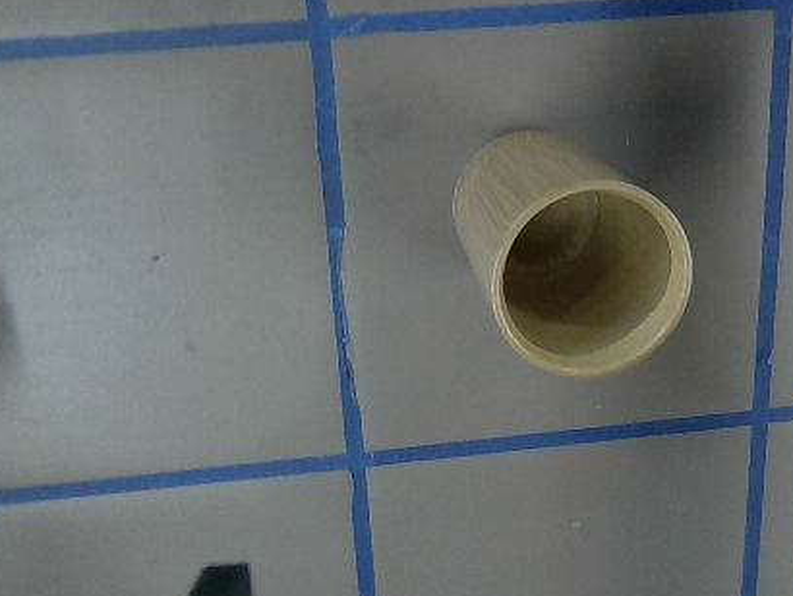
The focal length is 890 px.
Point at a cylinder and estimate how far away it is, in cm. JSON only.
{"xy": [581, 262], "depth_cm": 46.6}
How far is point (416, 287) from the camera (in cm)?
48.3
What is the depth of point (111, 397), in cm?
48.1
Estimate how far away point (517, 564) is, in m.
0.542
